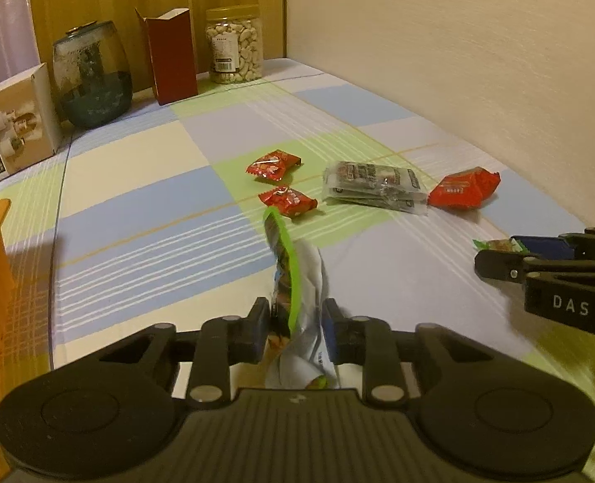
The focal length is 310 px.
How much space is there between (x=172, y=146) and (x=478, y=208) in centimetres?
33.1

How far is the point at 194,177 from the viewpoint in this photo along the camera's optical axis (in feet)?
0.923

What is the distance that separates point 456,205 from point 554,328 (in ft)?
0.419

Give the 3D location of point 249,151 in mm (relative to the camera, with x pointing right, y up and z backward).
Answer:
(-50, 94, -312)

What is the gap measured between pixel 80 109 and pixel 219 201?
32.7 centimetres

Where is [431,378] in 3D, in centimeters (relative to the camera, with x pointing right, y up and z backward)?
(3.5, -3.7, -7.1)

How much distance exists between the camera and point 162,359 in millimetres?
76

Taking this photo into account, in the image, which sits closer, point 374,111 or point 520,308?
point 520,308

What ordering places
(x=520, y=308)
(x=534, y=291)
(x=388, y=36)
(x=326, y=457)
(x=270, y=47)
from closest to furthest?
1. (x=326, y=457)
2. (x=534, y=291)
3. (x=520, y=308)
4. (x=388, y=36)
5. (x=270, y=47)

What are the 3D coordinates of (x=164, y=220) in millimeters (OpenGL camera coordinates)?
(-109, 16, -238)

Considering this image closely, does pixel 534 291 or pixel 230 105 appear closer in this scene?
pixel 534 291

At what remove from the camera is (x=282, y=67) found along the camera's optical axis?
0.549m

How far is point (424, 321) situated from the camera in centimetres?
17.3

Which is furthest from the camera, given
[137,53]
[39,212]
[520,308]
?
[137,53]

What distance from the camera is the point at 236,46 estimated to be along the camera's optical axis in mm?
431

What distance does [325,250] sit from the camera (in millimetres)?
215

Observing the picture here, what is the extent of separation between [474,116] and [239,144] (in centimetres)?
28.8

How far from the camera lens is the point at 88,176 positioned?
0.964 ft

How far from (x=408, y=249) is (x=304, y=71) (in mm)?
457

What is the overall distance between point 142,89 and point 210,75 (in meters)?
0.143

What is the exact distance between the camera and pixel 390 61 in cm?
39.4

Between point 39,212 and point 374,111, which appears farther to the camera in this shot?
point 374,111

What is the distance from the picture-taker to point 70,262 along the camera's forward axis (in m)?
0.205
